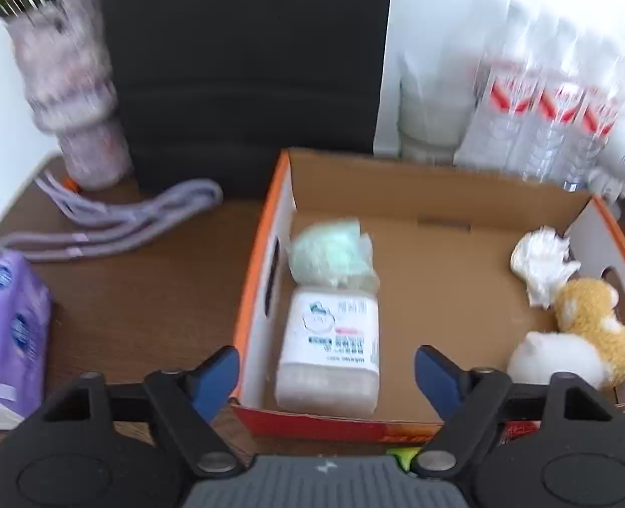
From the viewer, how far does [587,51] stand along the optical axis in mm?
293

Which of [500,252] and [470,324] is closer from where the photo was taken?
[470,324]

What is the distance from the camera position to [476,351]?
0.279 meters

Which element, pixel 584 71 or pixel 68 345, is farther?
pixel 584 71

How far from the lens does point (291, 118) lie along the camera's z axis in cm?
32.2

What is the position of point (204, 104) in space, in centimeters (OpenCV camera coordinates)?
(-10.1, -13.8, 31.9)

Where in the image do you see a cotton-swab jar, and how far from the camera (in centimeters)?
(330,350), 23.3 centimeters

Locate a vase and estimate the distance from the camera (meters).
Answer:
[74, 94], 0.304 meters

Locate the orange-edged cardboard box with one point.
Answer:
(249, 295)

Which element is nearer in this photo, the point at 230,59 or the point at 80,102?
the point at 230,59

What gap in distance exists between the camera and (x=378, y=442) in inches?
8.93

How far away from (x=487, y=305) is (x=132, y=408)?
0.302 m

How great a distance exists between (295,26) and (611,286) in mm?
368

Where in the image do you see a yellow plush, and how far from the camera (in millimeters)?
[591, 325], 234 millimeters

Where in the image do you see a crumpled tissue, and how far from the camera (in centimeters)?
(543, 265), 30.7 centimeters

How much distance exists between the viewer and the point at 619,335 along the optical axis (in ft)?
0.710

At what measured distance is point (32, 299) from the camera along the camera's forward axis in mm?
256

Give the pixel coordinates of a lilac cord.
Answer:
[129,225]

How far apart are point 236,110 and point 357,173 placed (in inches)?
4.94

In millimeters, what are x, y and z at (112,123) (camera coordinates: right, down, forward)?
(-228, -148, 365)

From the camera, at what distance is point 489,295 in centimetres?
31.5

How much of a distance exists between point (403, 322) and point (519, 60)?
289 millimetres

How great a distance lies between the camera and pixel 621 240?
0.270 meters
